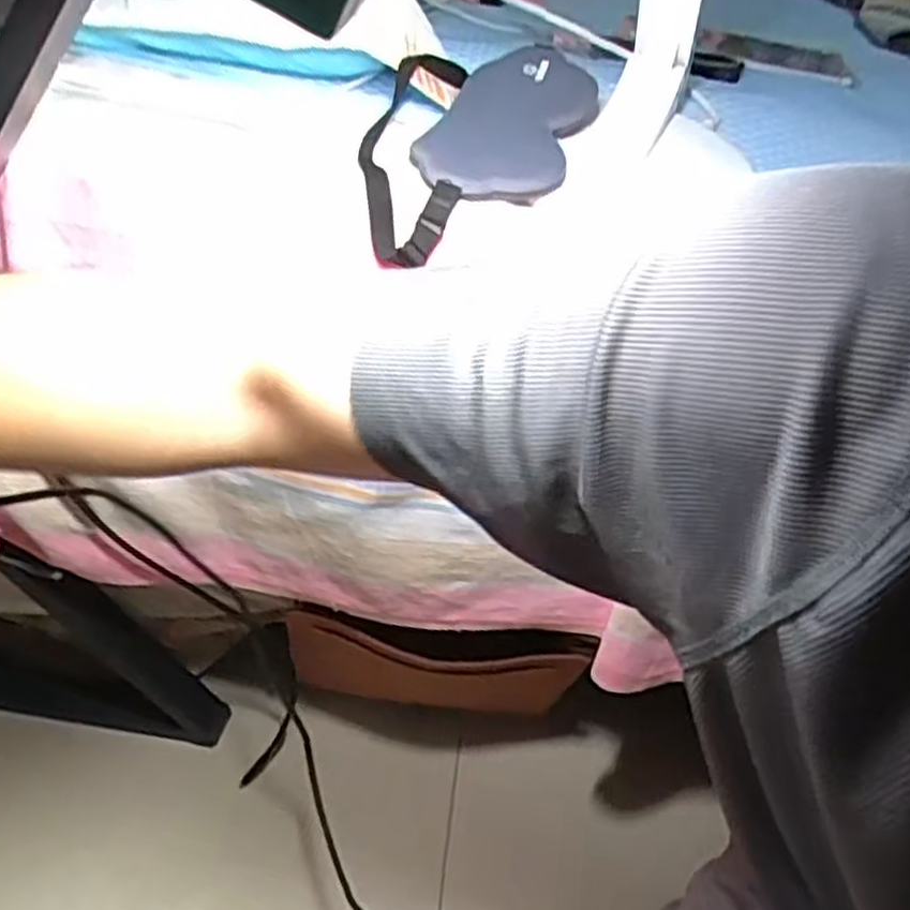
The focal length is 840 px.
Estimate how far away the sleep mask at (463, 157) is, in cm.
54.8
